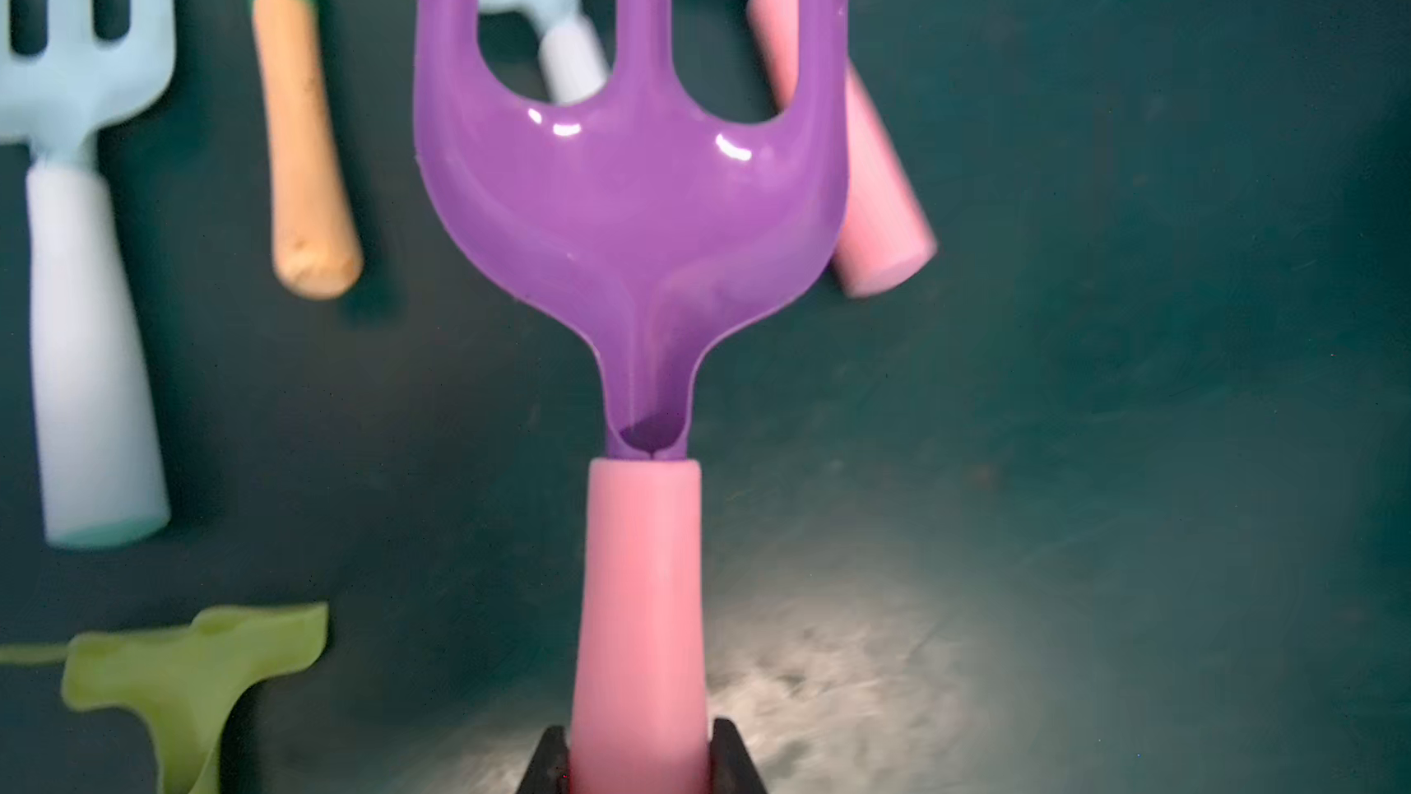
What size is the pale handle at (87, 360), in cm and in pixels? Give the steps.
Real span ≈ 10.9 cm
Edges: (63, 165), (110, 545)
Span in pixels = √((110 − 63)² + (545 − 165)²) = 383 px
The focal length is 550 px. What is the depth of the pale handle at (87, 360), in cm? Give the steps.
Depth = focal length × real span ÷ span in pixels = 550 × 10.9 ÷ 383 = 15.7 cm
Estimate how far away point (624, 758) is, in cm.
7.5
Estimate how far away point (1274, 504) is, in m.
0.192
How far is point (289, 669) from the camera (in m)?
0.162
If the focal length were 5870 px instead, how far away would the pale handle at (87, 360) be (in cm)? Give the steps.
Depth = focal length × real span ÷ span in pixels = 5870 × 10.9 ÷ 383 = 167.1 cm
